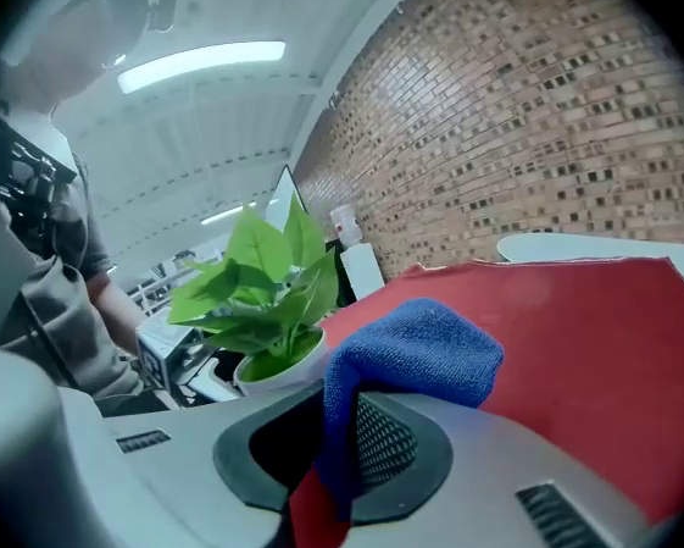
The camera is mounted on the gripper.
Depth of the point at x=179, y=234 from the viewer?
14.1 ft.
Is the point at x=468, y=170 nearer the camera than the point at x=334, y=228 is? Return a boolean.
True
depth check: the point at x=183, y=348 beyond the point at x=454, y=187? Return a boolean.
False
